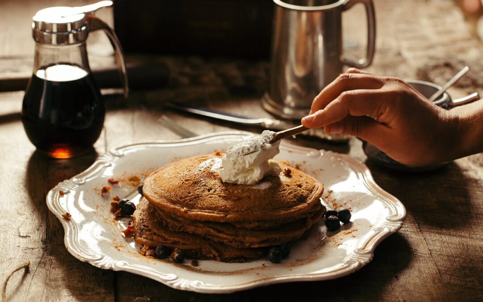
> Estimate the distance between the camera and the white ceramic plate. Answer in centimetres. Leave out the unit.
58.9
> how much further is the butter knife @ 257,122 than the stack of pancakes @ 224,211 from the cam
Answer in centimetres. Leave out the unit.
22.2
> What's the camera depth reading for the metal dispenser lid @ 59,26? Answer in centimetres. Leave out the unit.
70.2
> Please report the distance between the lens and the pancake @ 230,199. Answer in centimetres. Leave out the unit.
61.9
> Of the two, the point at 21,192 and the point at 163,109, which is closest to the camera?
point at 21,192
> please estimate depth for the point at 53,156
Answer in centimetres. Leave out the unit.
76.3
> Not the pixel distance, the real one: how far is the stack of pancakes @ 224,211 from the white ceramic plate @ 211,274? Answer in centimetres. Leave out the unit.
5.0
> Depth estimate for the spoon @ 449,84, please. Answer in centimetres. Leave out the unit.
76.1
